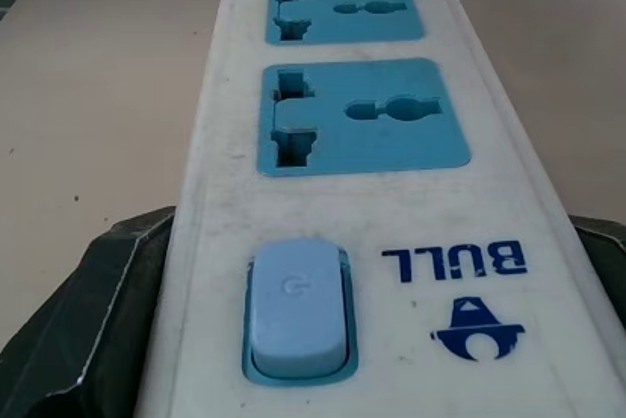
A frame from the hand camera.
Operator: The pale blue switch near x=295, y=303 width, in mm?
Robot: Edge to edge, the pale blue switch near x=295, y=303 spans 10 millimeters.
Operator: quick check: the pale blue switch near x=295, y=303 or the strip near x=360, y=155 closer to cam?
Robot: Between the pale blue switch near x=295, y=303 and the strip near x=360, y=155, the one more in the foreground is the pale blue switch.
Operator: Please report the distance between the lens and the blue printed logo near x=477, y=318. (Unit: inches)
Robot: Seen from the camera, the blue printed logo near x=477, y=318 lies at a depth of 2.6 inches.
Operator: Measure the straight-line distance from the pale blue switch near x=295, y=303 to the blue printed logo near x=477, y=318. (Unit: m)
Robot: distance from the pale blue switch near x=295, y=303 to the blue printed logo near x=477, y=318 is roughly 0.020 meters
